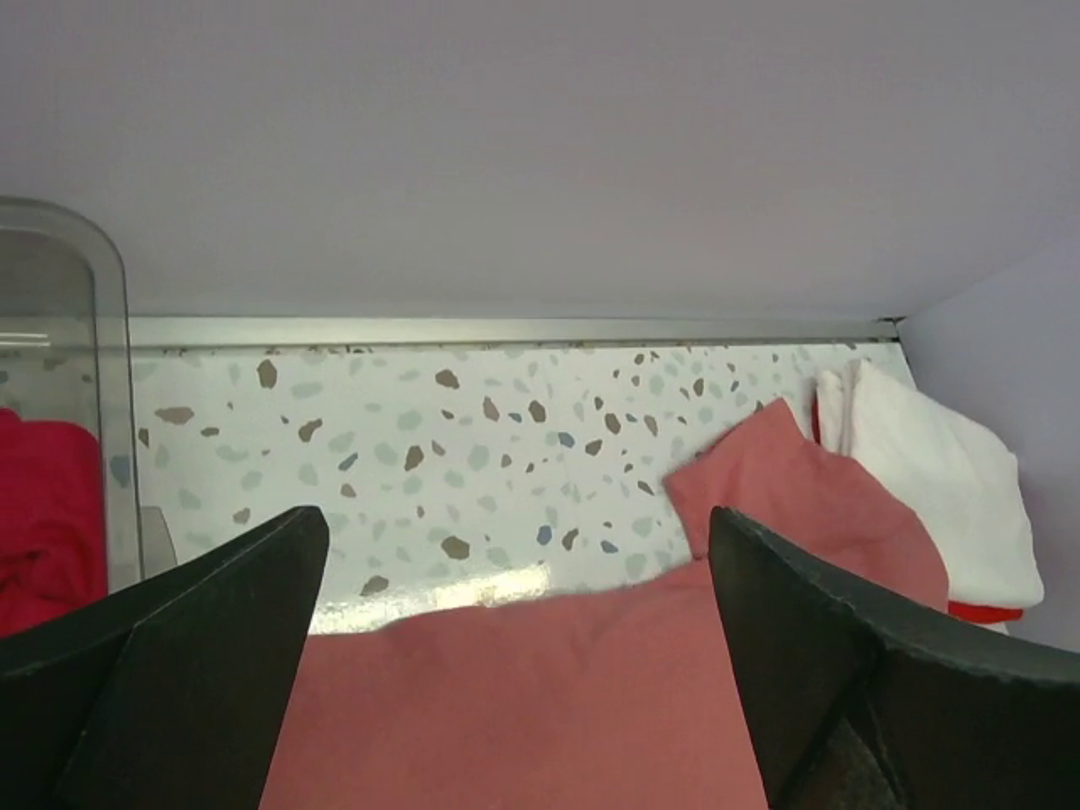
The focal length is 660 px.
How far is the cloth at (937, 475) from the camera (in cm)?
66.7
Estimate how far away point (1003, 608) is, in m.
0.663
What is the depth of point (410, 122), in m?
0.328
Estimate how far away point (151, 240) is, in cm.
37.0
